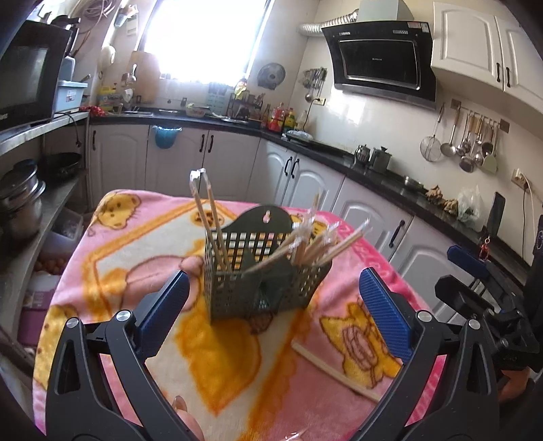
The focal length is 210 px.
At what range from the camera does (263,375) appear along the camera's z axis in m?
0.22

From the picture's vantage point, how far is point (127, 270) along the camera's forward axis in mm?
297

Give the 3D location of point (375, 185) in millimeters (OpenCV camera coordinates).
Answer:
(444, -131, 806)

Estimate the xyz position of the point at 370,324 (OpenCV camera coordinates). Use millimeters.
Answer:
(192, 209, 331)

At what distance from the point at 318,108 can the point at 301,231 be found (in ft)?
6.19

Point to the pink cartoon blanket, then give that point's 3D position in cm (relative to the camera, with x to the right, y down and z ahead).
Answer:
(129, 244), at (-29.1, 5.9, 35.4)

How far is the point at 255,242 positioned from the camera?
31.6 cm

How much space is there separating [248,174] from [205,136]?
1.557 feet

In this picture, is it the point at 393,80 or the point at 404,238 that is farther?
the point at 393,80

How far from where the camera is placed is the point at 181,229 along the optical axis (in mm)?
455

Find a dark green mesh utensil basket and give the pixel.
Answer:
(262, 273)

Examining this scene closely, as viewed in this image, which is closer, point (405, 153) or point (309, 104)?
point (405, 153)

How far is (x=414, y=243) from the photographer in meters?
0.68

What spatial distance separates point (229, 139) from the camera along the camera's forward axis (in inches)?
55.22

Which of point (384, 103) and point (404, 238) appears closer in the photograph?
point (404, 238)

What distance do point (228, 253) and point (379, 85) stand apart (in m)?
1.52

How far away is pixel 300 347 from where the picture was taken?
0.26m

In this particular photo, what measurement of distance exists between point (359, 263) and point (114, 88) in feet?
6.49

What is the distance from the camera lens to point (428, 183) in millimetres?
1025
